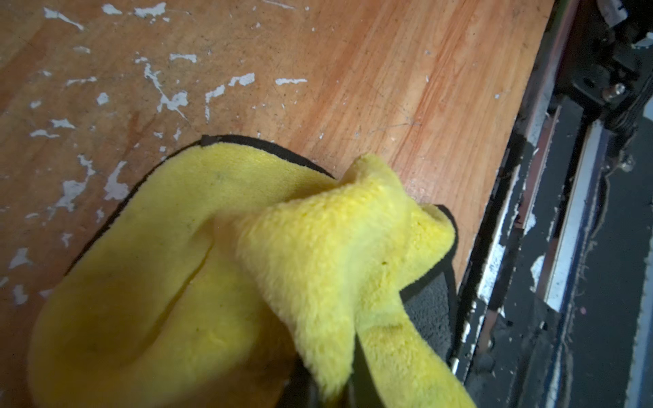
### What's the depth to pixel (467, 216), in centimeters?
Approx. 15 cm

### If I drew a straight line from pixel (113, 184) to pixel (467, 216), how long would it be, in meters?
Approx. 0.21 m

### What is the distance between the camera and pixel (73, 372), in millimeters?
Approx. 99 mm

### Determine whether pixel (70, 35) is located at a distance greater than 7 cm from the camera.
Yes

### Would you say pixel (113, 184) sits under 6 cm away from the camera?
No

